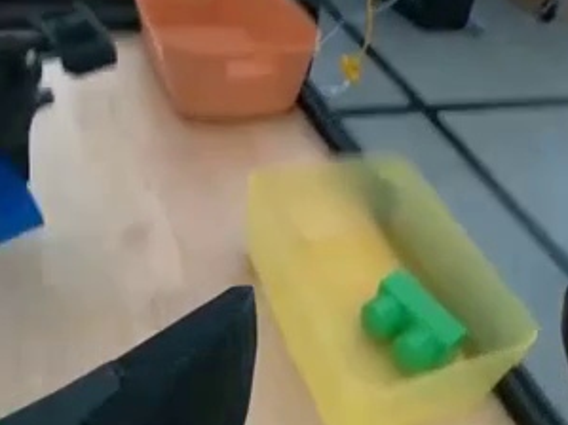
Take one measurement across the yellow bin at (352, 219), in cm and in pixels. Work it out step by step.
Physical size ≈ 18.7 cm
Edge pixels: (327, 163), (448, 413)
Size in pixels = √((448 − 327)² + (413 − 163)²) = 278 px
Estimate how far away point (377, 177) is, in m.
0.459
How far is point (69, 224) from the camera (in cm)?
42.8
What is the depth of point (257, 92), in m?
0.549
